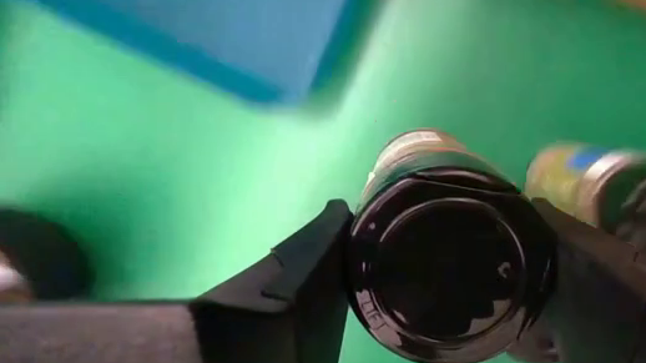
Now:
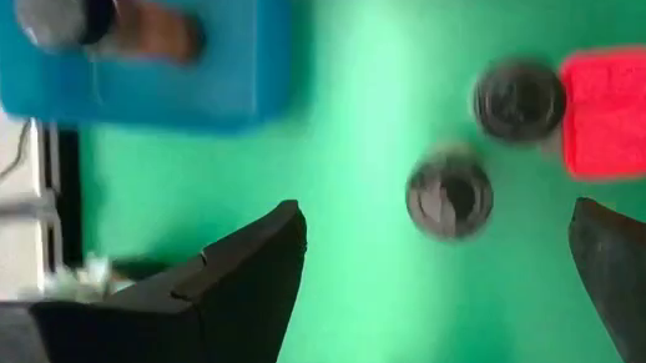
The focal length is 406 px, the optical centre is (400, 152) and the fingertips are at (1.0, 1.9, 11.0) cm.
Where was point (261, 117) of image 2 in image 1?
[301, 100]
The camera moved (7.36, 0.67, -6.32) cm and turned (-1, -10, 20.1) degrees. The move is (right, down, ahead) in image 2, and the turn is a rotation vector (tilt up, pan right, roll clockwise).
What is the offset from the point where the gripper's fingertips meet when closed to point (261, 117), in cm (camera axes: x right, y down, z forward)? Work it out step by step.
In image 1: (301, 100)
Lens distortion: small
With the camera's turn undone = (301, 100) rotated by (1, 10, -20.1) degrees = (360, 119)
Parallax in x = 360 - 261 = 99 px
Pixels from centre = 360 - 400 = -40 px
Depth = (focal length * move right - pixels from centre * move ahead) / parallax = (406 * 7.36 - (-40) * (-6.32)) / 99 = (2988.16 - 252.8) / 99 = 2735.36 / 99 = 27.6 cm
Right of the camera = (x - centre x) * depth / focal length = (261 - 400) * 27.6 / 406 = -9.4 cm
Down from the camera = (y - centre y) * depth / focal length = (117 - 152) * 27.6 / 406 = -2.4 cm
Offset = (right, down, depth) - fingertips = (-9.4, -2.4, 27.6) - (1.0, 1.9, 11.0) = (-10.4, -4.3, 16.6) cm
Would the fingertips close on that exact spot? no
